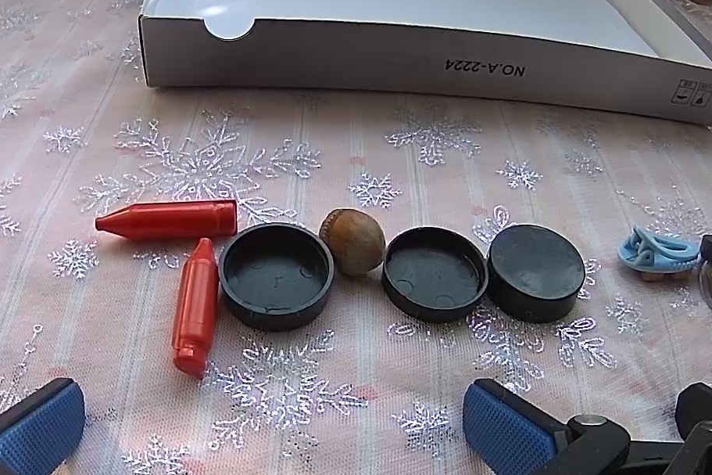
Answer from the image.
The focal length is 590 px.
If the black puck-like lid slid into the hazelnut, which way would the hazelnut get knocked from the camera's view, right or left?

left

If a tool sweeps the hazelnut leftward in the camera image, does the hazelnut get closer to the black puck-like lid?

no

